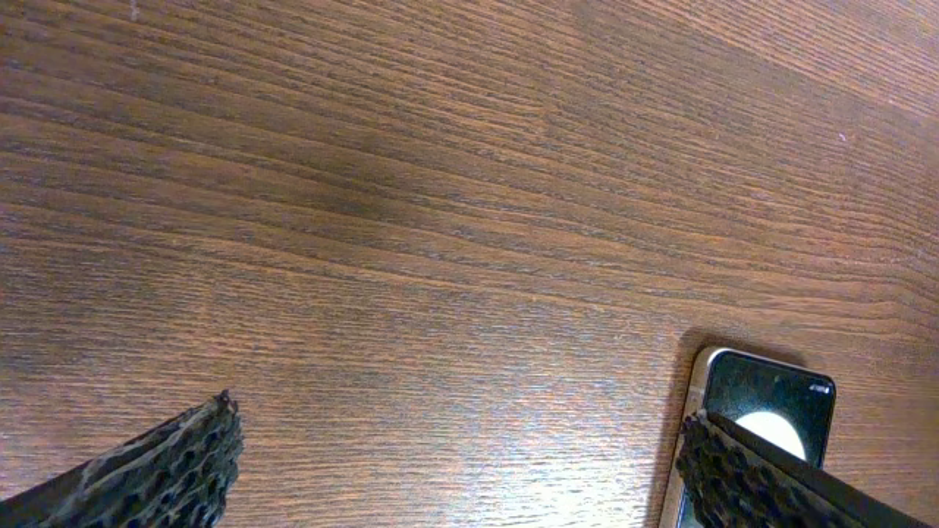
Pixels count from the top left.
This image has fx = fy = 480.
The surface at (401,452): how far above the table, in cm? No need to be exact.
0
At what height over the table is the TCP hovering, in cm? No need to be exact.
5
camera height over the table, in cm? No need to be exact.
14
